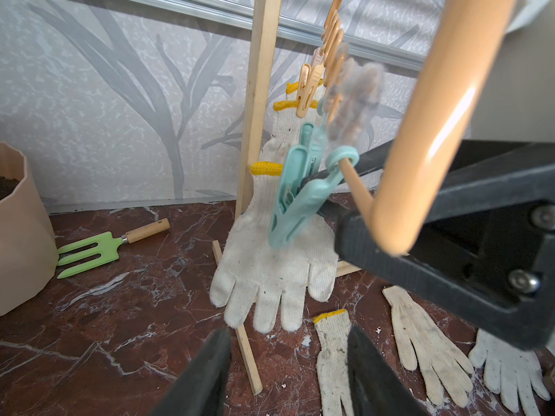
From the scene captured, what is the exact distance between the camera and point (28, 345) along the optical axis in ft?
1.137

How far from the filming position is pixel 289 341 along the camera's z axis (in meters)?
0.419

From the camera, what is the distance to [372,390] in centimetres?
6.6

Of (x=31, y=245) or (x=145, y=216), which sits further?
(x=145, y=216)

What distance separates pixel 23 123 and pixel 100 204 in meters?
0.185

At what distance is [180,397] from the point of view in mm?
64

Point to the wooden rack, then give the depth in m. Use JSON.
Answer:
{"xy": [260, 71], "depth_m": 0.182}

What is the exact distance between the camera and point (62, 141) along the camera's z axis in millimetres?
459

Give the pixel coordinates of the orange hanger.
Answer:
(437,125)

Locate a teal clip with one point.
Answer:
(295,205)

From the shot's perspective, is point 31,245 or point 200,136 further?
point 200,136

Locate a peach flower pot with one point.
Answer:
(0, 234)

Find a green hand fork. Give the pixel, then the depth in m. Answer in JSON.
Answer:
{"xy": [88, 252], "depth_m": 0.454}

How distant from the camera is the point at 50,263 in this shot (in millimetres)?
399

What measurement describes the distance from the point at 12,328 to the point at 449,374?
725 mm

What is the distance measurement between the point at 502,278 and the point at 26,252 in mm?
500

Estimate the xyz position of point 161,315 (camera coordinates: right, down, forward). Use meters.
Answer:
(-0.196, 0.171, 0.407)

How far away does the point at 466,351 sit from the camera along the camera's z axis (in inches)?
18.61

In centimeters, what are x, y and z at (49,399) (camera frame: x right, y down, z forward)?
(-29.2, 23.0, 31.3)

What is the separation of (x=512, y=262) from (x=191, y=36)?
1.674 ft

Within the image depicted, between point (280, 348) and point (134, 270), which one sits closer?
point (280, 348)

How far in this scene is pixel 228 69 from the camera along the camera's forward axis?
470 millimetres
